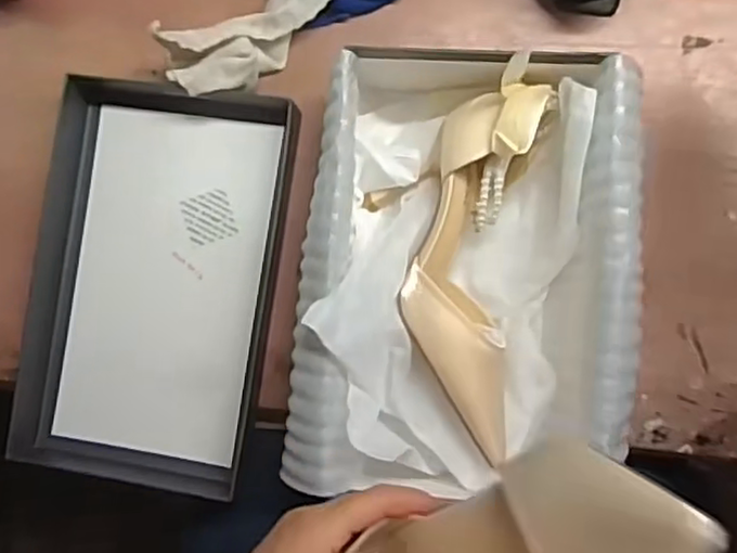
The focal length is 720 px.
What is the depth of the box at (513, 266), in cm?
50.5
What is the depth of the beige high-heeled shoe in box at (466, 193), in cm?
50.2
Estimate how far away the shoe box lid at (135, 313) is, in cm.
57.2
